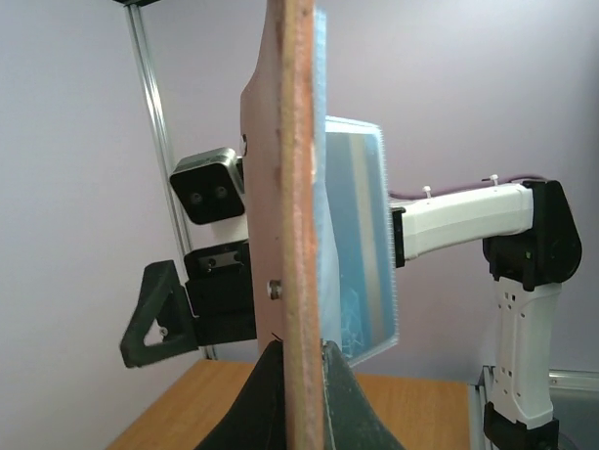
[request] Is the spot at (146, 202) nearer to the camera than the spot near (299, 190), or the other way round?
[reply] the spot near (299, 190)
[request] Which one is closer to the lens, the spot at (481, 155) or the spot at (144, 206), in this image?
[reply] the spot at (481, 155)
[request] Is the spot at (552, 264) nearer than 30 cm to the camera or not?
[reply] no
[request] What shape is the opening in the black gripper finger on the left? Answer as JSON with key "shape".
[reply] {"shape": "triangular"}
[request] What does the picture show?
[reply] A flat tan item seen edge-on and a clear-and-blue pouch are close to the camera, with a black and white robot arm and a wooden table behind them.
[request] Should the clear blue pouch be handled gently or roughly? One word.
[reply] Gently
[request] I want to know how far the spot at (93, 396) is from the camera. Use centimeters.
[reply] 77.6 cm
